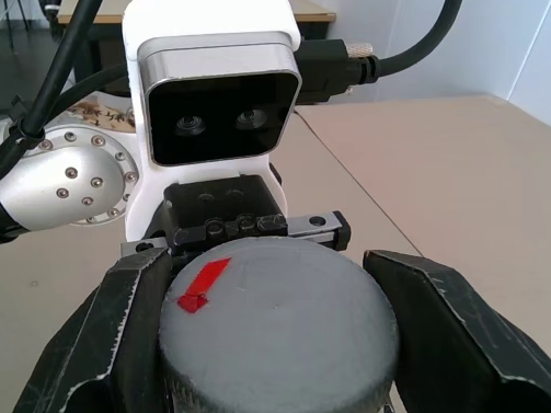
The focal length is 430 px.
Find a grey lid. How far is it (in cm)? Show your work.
Pixel: (278, 337)
Edge pixels: (161, 318), (395, 369)
Span in the image = √((395 − 161)² + (369 − 318)²) = 239 px
Actual span ≈ 4.3 cm
Distance = focal length × actual span ÷ span in the image = 430 × 4.3 ÷ 239 = 7.7 cm
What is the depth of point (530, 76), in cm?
75.6
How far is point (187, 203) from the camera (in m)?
0.141
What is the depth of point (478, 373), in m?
0.061
